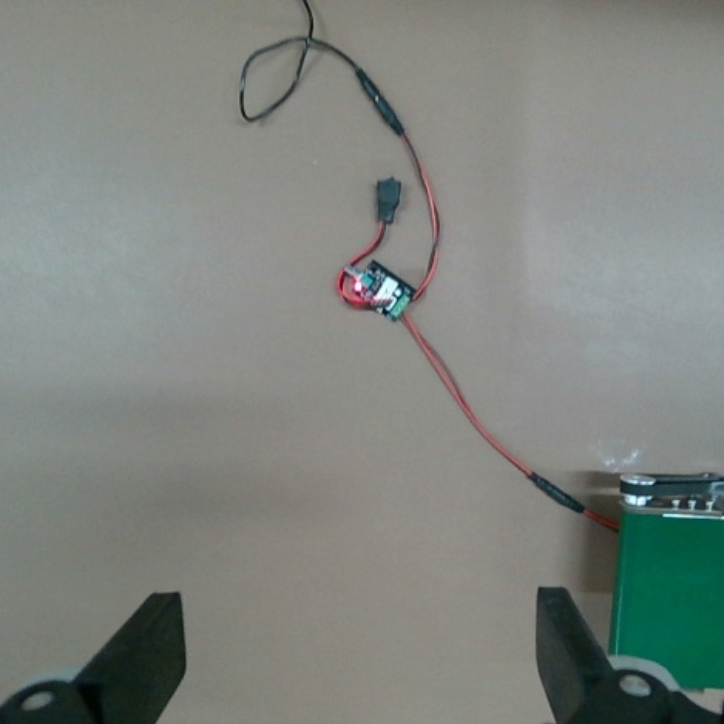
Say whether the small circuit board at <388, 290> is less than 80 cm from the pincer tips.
yep
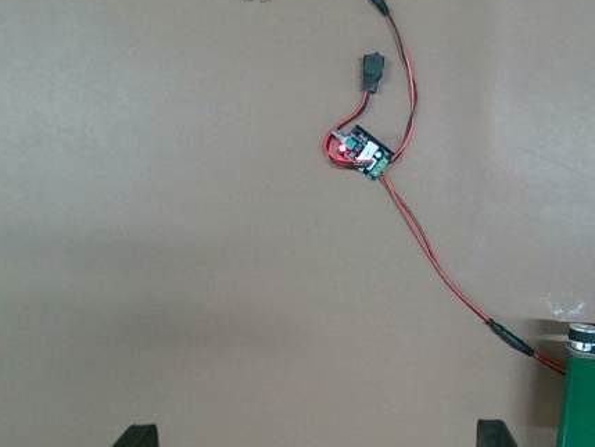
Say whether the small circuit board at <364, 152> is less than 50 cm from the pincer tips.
yep
